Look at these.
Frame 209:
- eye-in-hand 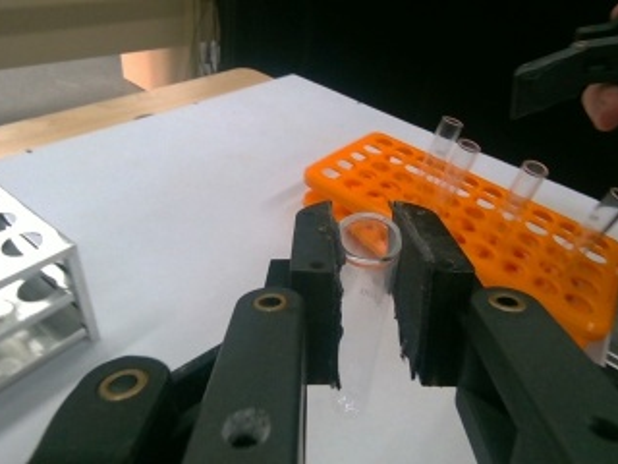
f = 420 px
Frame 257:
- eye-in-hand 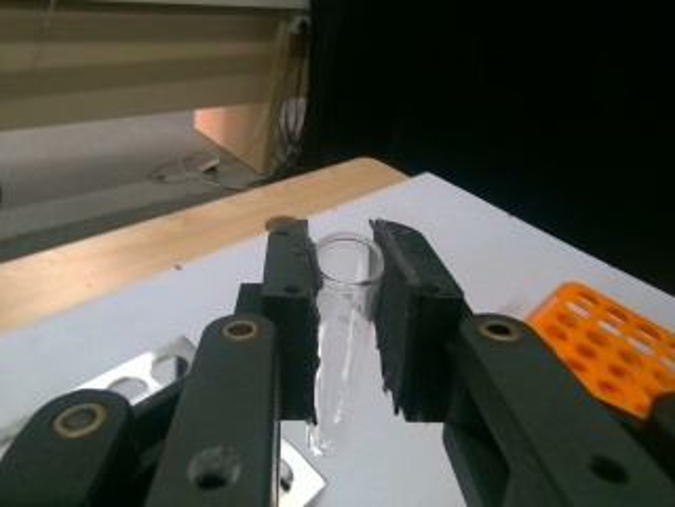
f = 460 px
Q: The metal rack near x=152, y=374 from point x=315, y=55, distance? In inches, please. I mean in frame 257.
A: Roughly 55.0in.
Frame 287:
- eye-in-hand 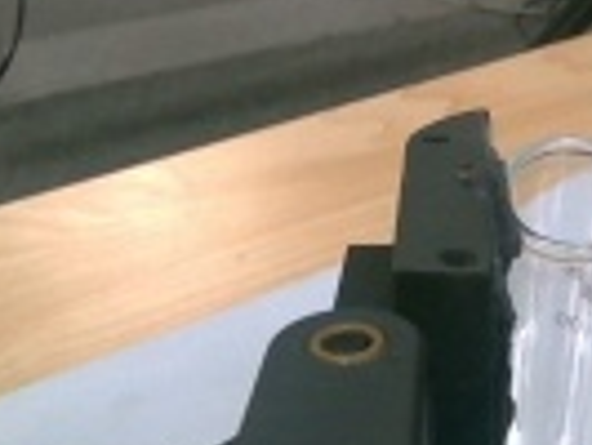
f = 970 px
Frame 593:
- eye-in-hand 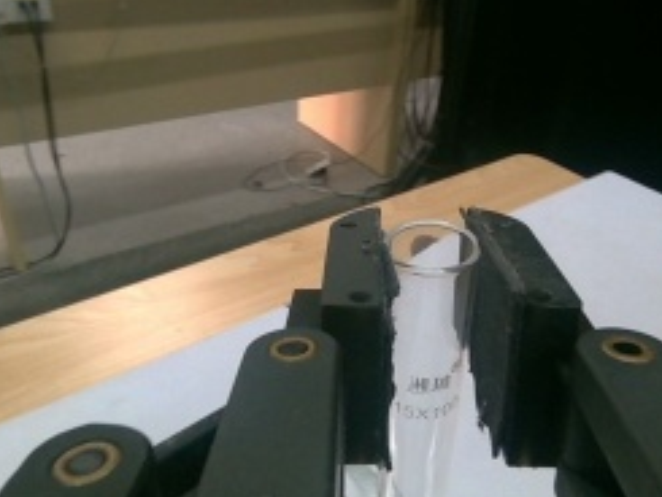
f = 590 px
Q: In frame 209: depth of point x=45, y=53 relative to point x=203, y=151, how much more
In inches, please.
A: By about 38.9in.
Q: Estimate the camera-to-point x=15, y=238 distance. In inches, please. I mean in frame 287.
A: 14.2in.
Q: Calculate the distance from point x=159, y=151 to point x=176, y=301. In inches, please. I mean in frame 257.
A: About 73.4in apart.
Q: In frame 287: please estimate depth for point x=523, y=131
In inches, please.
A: The depth is 16.2in.
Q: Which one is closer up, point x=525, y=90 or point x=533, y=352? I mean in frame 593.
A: Should be point x=533, y=352.
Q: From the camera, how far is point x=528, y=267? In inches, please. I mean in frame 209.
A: Somewhere near 11.4in.
